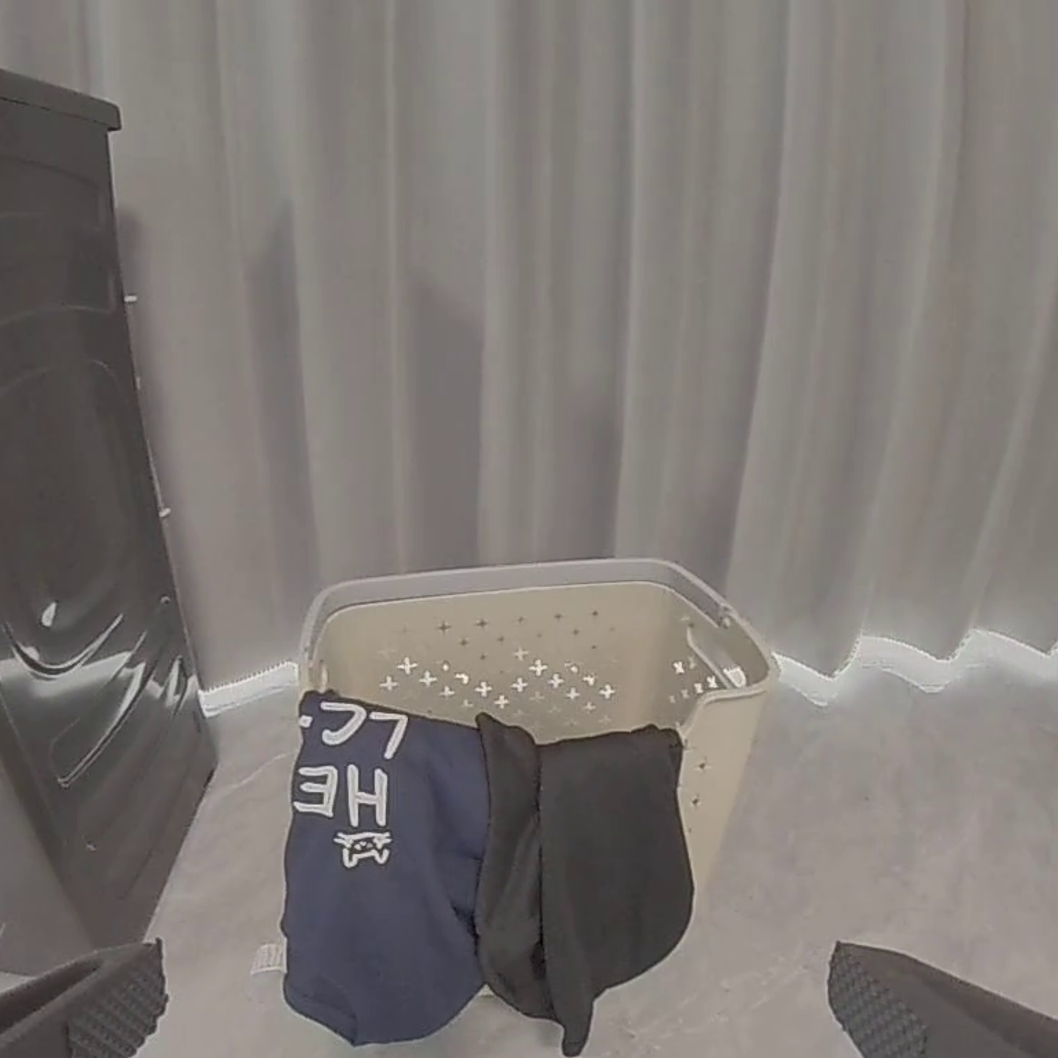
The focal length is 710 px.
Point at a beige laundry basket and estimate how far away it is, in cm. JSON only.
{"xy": [619, 641], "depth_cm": 76.9}
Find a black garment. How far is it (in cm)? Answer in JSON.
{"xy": [582, 883], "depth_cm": 50.7}
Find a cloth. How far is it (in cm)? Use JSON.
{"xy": [389, 795], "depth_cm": 45.7}
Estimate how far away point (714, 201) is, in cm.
84.4
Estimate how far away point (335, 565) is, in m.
1.025
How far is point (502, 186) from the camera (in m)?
0.783
